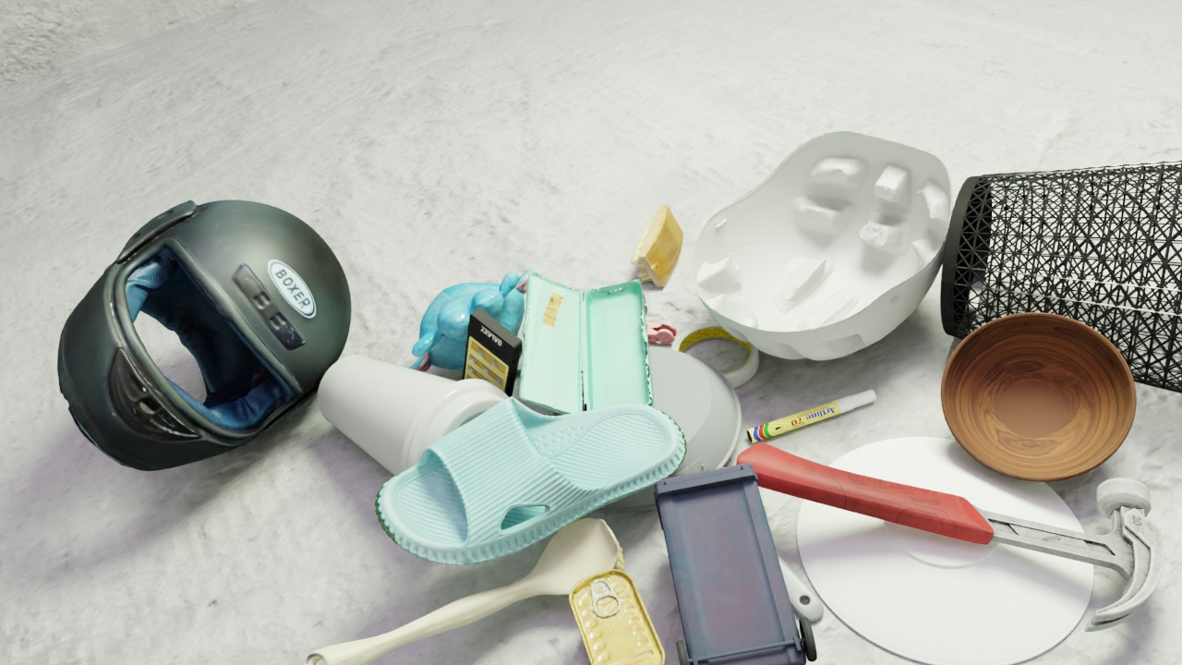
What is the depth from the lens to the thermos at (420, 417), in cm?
84.8
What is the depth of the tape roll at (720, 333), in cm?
91.4
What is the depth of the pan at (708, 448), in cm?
78.7
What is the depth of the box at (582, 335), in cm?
86.4
